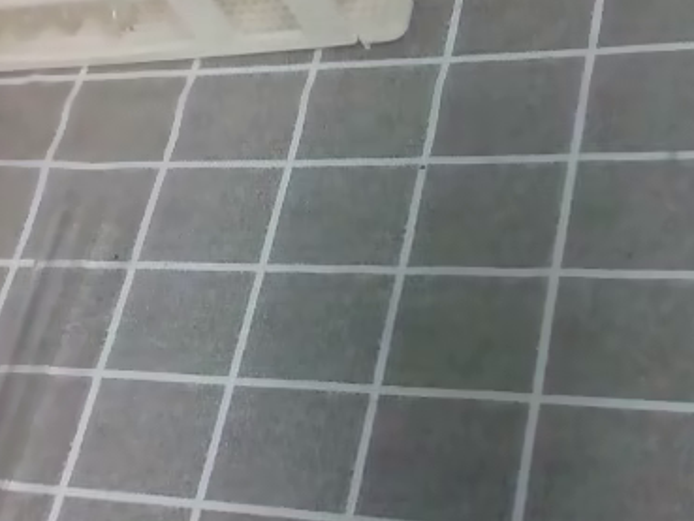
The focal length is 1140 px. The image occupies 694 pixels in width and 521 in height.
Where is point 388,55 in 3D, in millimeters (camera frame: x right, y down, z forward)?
(14, -67, 381)

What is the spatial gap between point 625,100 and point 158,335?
15.9 cm

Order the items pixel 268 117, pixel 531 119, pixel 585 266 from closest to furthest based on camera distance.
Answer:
1. pixel 585 266
2. pixel 531 119
3. pixel 268 117

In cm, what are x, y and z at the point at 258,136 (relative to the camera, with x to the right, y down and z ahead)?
(-2.9, -4.1, 38.5)

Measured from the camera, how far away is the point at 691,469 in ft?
0.919

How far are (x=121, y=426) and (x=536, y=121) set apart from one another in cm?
15.6

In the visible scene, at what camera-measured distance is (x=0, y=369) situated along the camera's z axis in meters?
0.377

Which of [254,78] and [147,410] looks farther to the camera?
[254,78]

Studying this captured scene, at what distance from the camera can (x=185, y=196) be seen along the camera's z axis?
38.4 centimetres

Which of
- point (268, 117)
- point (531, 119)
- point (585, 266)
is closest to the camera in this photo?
point (585, 266)

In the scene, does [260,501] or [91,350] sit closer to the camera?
[260,501]

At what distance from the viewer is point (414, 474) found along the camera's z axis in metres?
0.307

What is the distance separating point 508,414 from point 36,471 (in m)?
0.148

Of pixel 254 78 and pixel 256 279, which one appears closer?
pixel 256 279

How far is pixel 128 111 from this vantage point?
41.2cm

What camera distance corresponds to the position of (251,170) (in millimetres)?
379

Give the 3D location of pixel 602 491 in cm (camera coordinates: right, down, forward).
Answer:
(6.5, 5.9, 28.6)

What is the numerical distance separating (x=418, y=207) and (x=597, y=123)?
2.30 inches

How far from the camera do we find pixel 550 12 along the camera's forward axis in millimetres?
366

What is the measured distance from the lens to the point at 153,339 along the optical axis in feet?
1.184

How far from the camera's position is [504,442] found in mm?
302

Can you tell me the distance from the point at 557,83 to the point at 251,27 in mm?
107

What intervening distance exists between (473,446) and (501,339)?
0.106ft
